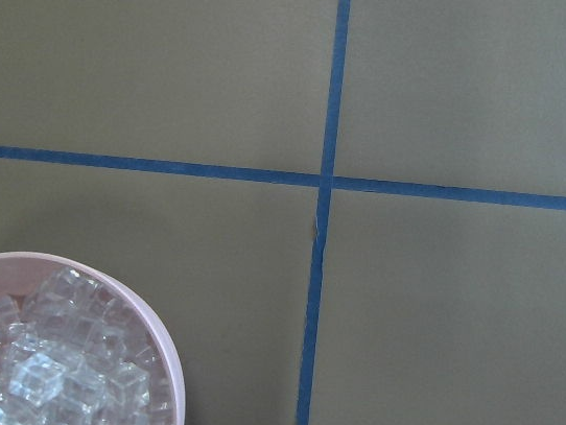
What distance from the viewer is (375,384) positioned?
0.367 meters

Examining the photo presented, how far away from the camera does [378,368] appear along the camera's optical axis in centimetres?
36.8

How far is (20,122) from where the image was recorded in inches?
16.44

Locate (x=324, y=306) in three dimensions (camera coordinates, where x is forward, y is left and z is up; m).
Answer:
(0.376, -0.032, -0.073)

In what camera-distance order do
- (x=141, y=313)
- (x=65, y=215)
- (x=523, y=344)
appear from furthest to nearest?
(x=65, y=215)
(x=523, y=344)
(x=141, y=313)

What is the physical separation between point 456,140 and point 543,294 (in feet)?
0.443

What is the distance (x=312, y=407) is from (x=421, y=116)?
24.2cm

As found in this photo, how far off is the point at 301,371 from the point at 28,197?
265 mm

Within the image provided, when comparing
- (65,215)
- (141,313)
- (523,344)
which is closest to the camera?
(141,313)

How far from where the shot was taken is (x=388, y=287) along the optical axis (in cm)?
37.2

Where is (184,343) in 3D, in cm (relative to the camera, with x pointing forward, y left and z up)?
(38.5, 7.7, -10.2)

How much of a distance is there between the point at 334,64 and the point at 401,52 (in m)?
0.055

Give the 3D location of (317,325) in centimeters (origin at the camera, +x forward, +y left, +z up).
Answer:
(37.5, -2.7, -8.7)

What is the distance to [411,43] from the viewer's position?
0.388 meters

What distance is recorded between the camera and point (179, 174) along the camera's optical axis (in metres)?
0.398

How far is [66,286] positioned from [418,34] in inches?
12.89

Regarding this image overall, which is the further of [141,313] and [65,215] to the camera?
[65,215]

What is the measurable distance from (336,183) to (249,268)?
0.097 meters

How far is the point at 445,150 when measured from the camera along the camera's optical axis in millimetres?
377

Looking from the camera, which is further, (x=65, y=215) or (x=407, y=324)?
(x=65, y=215)

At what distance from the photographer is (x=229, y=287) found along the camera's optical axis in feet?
1.264

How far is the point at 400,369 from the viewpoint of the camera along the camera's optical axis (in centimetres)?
36.6
